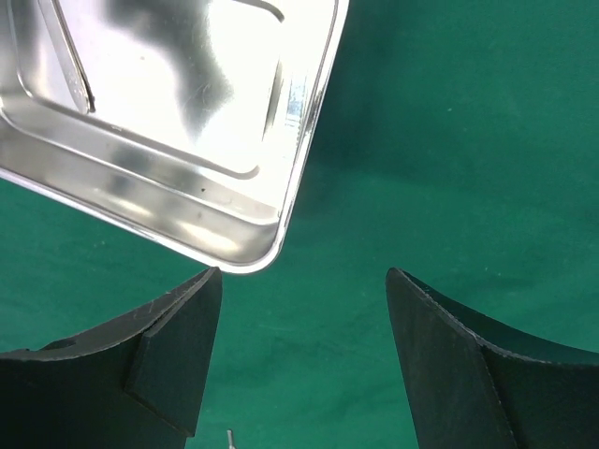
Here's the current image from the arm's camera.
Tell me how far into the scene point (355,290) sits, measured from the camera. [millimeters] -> 231mm.
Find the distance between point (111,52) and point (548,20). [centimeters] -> 21.9cm.
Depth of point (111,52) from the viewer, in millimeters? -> 208mm.
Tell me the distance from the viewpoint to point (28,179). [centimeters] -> 20.5cm.
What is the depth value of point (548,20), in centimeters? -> 14.8cm.
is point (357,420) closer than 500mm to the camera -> Yes.
